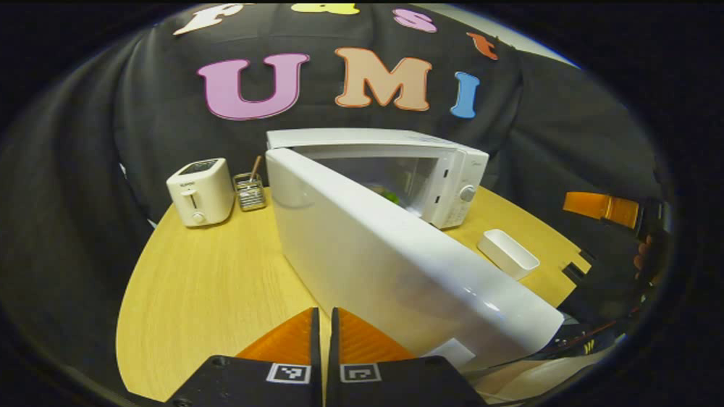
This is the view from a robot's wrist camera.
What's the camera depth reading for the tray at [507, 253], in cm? 38.0 centimeters
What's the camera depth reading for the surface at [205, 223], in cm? 43.4 centimeters
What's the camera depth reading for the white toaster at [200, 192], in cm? 40.1 centimeters
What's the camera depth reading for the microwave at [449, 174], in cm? 43.5 centimeters
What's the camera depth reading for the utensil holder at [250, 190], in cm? 54.5 centimeters
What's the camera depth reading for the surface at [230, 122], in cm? 54.3 centimeters
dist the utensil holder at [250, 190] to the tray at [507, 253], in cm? 61.4 centimeters
